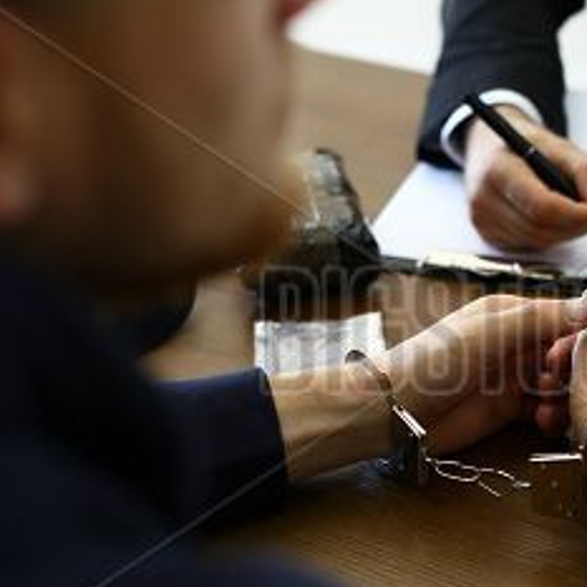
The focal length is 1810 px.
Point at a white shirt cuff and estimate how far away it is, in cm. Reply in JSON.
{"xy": [467, 114], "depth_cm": 121.7}
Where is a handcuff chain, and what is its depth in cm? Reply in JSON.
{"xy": [477, 474], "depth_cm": 99.3}
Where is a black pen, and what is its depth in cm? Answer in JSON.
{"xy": [527, 152], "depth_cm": 117.4}
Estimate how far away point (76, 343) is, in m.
0.711
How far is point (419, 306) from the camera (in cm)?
110.8
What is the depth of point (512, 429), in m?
1.032
